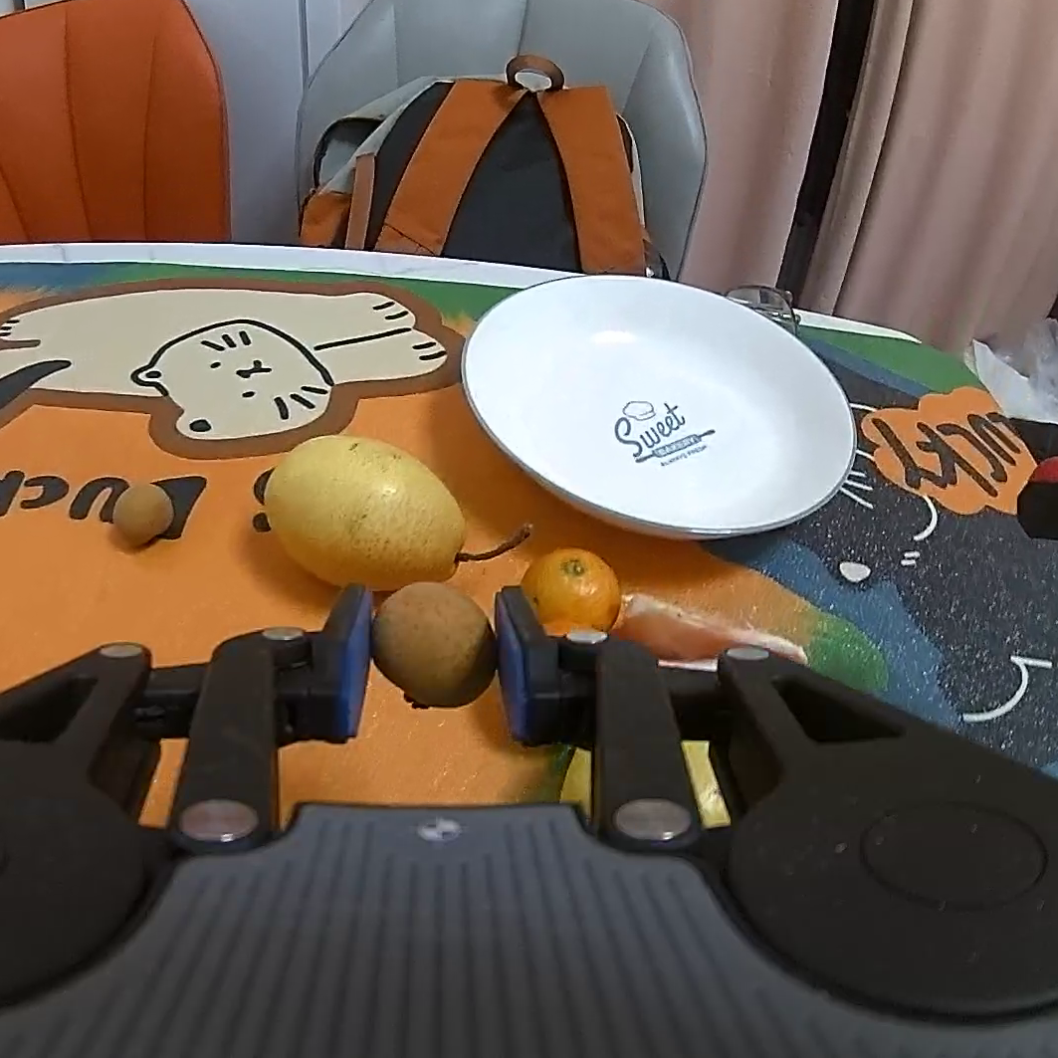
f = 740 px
- required jaw opening for the small brown fruit located at [430, 633] (inches): 1
- more remote of the white plate located at [668, 408] and the backpack located at [496, 170]: backpack
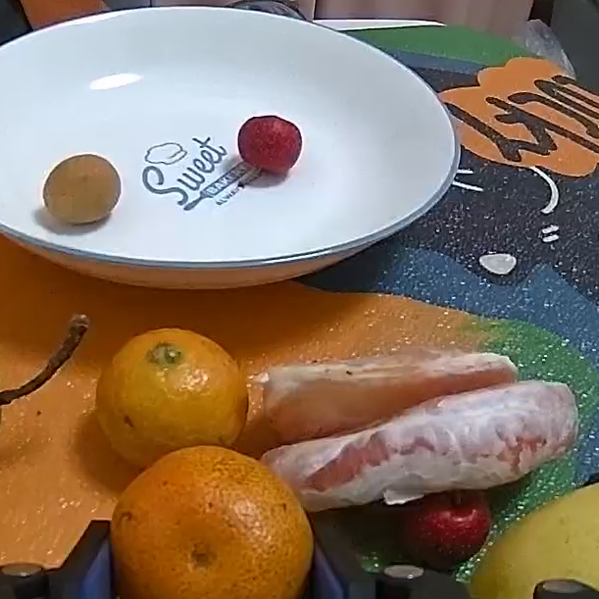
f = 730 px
- more remote of the small red fruit located at [268, 139] and the white plate located at [153, 90]: white plate
